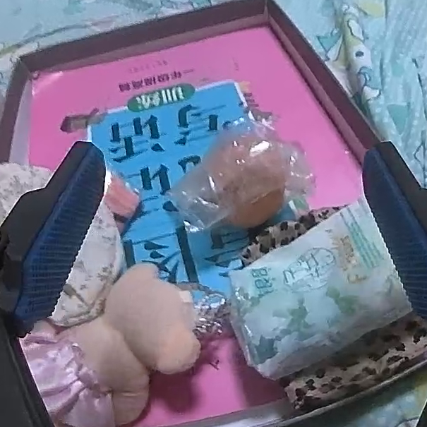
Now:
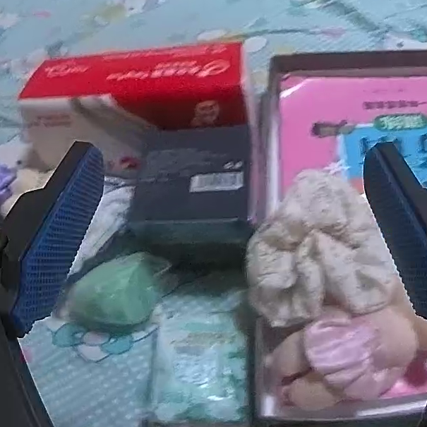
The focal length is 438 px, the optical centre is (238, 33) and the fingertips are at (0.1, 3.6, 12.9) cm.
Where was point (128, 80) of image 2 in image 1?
out of view
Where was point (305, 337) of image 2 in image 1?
[24, 355]
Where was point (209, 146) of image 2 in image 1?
out of view
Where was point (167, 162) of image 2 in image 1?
out of view
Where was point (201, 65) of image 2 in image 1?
out of view
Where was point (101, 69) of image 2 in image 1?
out of view
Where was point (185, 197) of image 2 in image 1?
out of view
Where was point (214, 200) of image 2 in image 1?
out of view
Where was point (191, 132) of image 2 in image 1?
out of view
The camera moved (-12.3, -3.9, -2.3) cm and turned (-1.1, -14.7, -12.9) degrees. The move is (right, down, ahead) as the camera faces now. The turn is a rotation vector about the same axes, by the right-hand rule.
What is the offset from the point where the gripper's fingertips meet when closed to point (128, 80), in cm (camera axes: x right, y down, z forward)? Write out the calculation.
Match in image 1: out of view, so can't triangulate
Depth by eye ~ 30.8 cm
Right of the camera ~ -7.9 cm
Down from the camera ~ 3.4 cm
From the fingertips = (right, down, depth) - fingertips = (-7.9, 3.4, 30.8) - (0.1, 3.6, 12.9) = (-8.0, -0.2, 17.9) cm
Between the fingers? no
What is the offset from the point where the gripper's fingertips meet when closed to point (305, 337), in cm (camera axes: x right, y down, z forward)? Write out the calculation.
Match in image 1: (24, 355)
Lens distortion: too large to triangulate
Depth by eye ~ 18.0 cm
Right of the camera ~ 3.4 cm
Down from the camera ~ 15.4 cm
From the fingertips = (right, down, depth) - fingertips = (3.4, 15.4, 18.0) - (0.1, 3.6, 12.9) = (3.3, 11.8, 5.1) cm
Between the fingers? no
